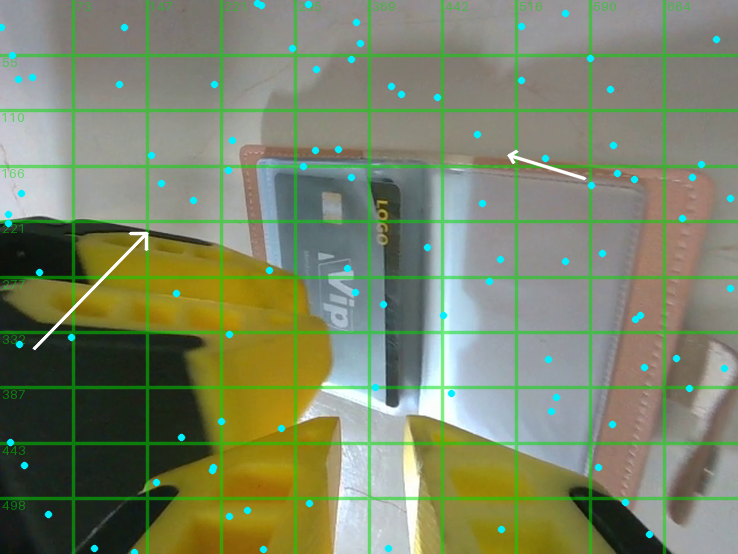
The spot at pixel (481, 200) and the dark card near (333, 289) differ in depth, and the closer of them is the spot at pixel (481, 200).
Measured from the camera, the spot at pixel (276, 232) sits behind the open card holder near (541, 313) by 39 millimeters.
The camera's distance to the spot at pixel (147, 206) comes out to 247 millimeters.
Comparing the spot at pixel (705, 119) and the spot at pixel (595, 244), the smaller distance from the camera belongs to the spot at pixel (705, 119).
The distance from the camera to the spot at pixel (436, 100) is 140 millimeters.
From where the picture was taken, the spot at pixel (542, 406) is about 149 millimeters away.
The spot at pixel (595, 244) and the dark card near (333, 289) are 90 millimeters apart.
